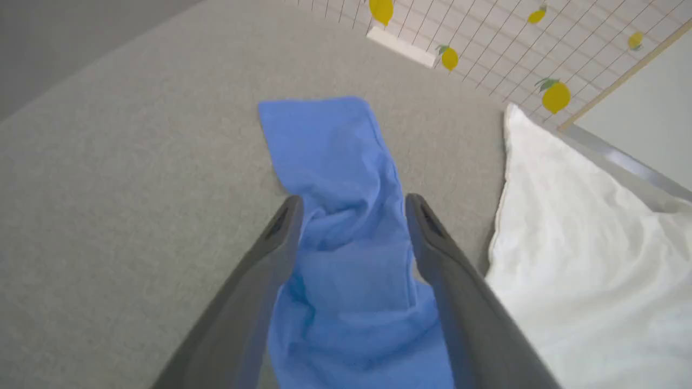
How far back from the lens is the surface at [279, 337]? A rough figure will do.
16 cm

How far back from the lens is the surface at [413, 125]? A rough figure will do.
29 cm

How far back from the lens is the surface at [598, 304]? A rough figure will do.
23 cm

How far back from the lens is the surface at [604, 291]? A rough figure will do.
24 cm

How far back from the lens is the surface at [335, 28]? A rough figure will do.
37 cm

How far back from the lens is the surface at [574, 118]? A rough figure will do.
79 cm

